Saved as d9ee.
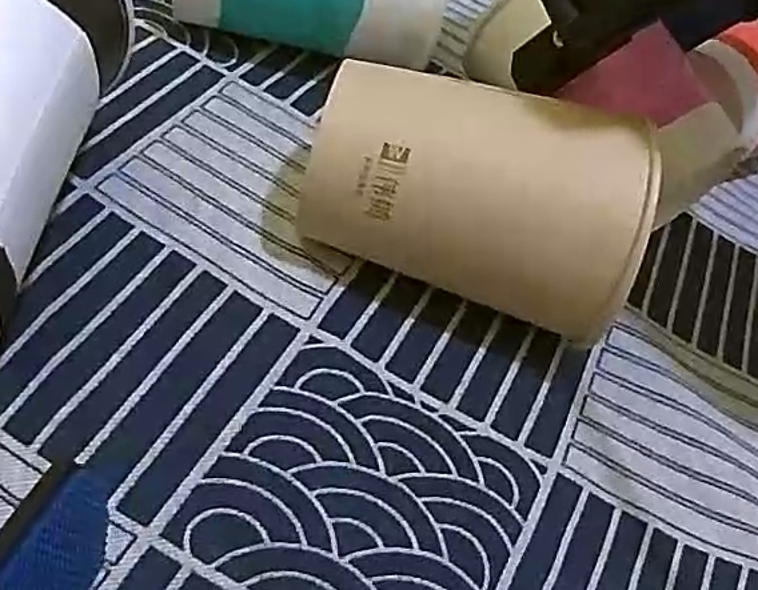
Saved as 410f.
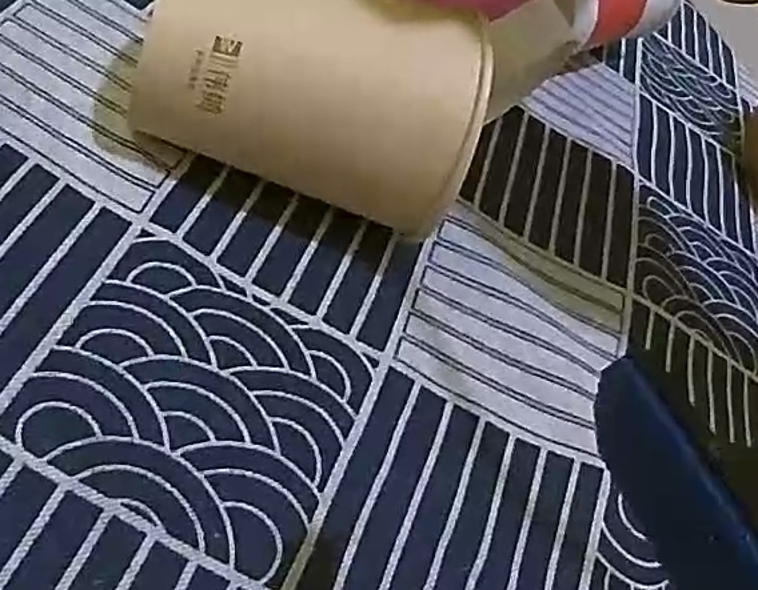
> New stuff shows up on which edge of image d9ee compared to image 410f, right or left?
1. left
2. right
1
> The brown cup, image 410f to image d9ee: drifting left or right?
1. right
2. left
1
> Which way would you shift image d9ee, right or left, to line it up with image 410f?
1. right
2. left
2
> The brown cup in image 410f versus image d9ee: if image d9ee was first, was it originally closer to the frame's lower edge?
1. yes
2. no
1
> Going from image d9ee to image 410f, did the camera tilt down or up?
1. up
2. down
2
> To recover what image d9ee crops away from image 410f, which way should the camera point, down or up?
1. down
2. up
1
